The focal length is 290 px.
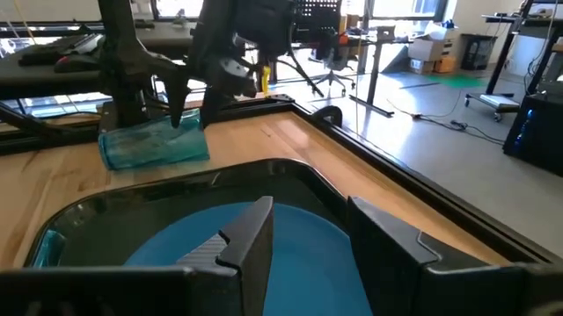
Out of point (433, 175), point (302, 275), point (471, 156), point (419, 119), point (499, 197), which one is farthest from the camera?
point (419, 119)

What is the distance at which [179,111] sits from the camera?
423 millimetres

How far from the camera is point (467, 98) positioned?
11.014ft

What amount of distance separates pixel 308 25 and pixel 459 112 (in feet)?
6.607

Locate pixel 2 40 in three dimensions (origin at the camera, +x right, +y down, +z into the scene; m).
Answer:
(-2.134, -0.885, 2.149)

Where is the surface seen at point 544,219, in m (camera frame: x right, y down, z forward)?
(1.487, 0.354, 1.640)

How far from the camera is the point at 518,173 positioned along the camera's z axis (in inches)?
82.00

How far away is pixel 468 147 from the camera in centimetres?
242.0

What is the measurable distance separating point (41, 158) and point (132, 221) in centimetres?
27.9

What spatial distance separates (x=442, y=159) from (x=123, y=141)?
2.320 meters

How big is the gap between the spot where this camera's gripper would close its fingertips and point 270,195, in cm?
31.4

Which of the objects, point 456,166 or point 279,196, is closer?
point 279,196

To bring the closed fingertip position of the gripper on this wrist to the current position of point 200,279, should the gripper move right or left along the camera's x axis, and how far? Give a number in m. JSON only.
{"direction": "left", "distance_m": 0.022}

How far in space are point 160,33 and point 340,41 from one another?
5.955 ft

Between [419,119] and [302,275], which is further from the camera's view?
[419,119]

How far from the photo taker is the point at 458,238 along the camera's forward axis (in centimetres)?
35.2

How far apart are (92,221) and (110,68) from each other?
0.290 m

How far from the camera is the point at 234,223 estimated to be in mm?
80

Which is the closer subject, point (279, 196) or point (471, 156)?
point (279, 196)

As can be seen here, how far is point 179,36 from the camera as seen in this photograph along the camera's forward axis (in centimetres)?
89.2

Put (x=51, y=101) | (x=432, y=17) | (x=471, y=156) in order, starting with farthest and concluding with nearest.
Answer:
(x=432, y=17)
(x=471, y=156)
(x=51, y=101)

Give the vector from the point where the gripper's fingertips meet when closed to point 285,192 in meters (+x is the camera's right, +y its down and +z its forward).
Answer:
(-0.012, 0.032, 0.316)

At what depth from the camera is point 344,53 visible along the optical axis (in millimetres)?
3174

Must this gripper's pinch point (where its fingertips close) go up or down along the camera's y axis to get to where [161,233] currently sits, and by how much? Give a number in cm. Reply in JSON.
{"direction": "down", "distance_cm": 5.7}

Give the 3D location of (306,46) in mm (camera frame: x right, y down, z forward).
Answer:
(166, -923, 2369)

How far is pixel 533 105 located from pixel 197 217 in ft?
8.964

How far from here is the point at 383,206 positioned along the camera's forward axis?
1.324 ft
